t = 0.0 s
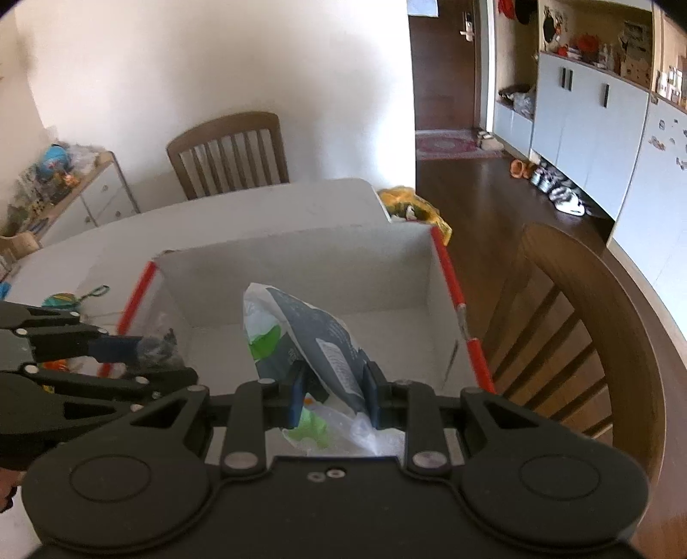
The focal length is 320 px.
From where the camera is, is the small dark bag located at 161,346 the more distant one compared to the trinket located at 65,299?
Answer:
no
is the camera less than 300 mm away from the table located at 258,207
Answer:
no
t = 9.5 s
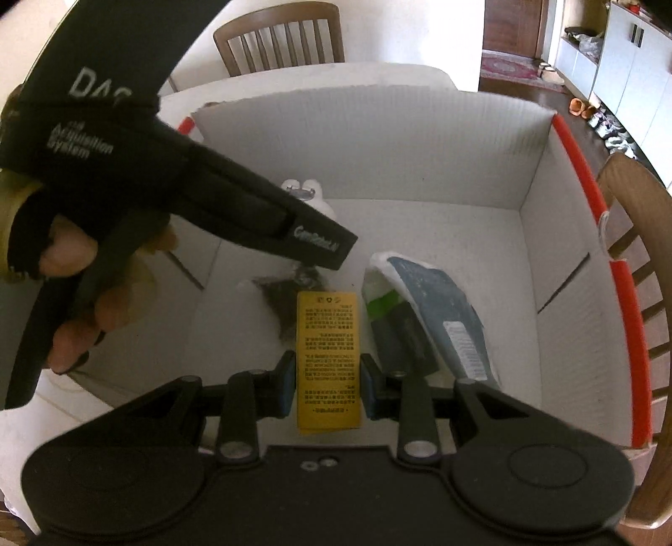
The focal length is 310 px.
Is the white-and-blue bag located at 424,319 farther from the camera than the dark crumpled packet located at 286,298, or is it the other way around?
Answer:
the dark crumpled packet
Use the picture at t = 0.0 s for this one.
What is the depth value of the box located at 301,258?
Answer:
292 mm
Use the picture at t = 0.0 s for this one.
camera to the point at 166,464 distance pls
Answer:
50 mm
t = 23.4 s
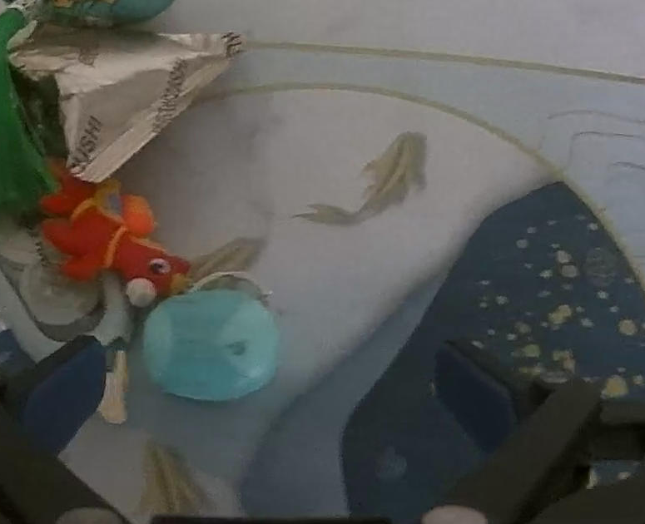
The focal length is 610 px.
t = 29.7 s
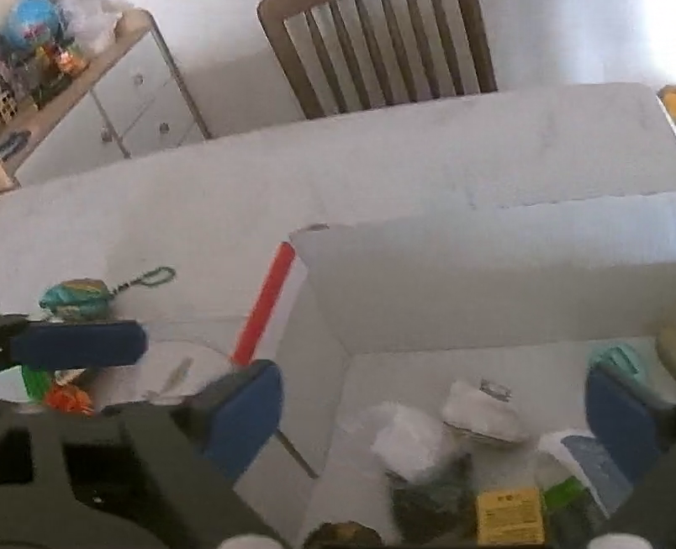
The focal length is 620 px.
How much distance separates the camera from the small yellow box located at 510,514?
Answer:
275 mm
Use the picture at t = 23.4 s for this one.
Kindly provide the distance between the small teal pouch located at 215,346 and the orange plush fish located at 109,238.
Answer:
46 mm
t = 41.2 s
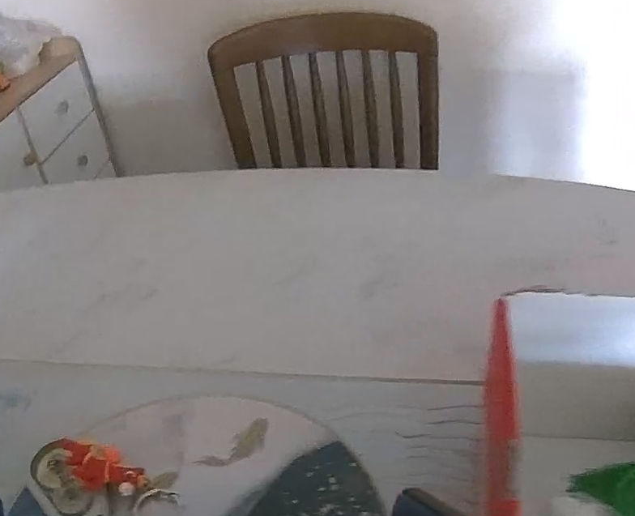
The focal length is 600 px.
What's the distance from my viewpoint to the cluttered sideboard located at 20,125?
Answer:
1017 mm
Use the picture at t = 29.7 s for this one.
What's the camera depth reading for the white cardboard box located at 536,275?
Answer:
341 mm
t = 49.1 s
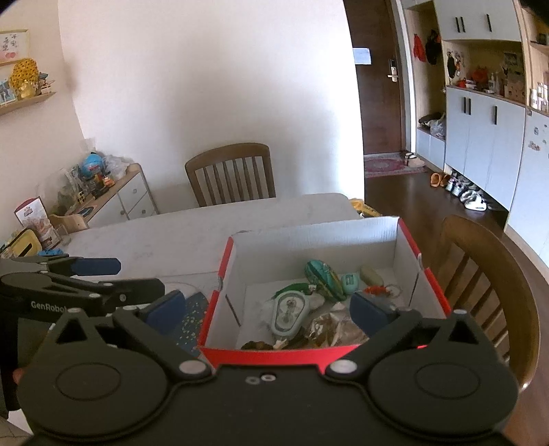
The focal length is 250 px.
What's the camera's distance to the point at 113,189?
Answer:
1135 mm
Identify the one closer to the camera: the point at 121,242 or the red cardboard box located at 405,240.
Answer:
the red cardboard box located at 405,240
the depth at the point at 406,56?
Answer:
1991 mm
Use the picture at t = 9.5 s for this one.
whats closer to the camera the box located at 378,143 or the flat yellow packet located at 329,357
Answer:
the flat yellow packet
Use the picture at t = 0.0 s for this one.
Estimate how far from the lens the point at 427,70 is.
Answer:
2172 mm
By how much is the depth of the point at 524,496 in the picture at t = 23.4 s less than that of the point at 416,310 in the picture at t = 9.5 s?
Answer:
75 mm
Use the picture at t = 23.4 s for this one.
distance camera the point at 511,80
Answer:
226 mm
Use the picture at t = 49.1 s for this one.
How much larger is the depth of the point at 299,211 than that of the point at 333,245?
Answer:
241 mm
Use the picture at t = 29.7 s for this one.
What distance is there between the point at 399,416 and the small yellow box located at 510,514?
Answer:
99 mm
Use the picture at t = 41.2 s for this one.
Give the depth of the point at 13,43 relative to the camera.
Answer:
1130 mm
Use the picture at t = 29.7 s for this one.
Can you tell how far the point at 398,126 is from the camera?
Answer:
635 mm
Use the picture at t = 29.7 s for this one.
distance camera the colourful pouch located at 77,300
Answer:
537 mm
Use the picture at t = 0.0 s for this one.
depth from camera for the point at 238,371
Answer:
309 mm
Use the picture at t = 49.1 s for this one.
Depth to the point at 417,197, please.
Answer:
2005 mm
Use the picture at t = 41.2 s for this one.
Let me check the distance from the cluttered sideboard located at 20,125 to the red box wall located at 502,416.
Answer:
1039 mm
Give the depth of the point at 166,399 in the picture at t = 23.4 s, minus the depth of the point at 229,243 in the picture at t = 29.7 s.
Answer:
-417 mm
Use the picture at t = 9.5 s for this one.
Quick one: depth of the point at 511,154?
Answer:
190 mm
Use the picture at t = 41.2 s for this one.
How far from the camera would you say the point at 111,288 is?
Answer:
522 mm
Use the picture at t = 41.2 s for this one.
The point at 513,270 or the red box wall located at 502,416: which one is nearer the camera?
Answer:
the red box wall located at 502,416
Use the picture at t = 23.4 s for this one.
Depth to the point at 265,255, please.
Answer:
199 mm
